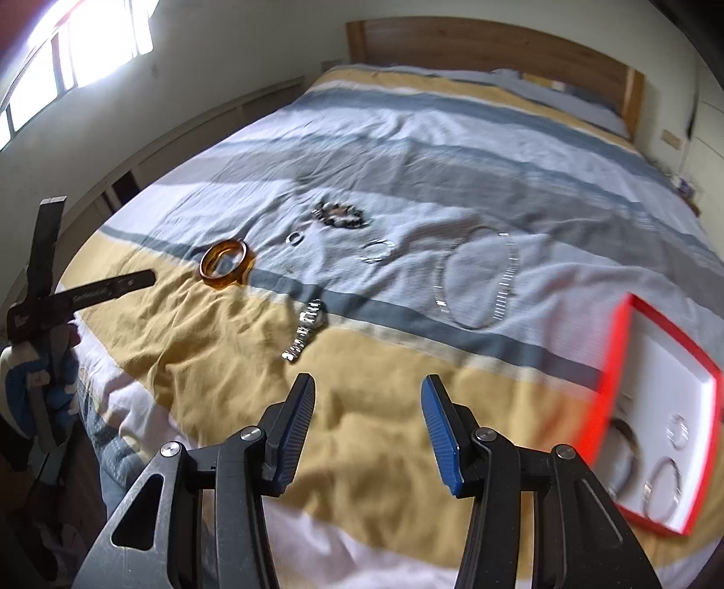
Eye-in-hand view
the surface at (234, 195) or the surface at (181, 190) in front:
The surface at (234, 195)
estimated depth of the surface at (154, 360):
9.5 inches
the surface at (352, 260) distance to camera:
11.8 inches
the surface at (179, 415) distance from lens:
7.9 inches
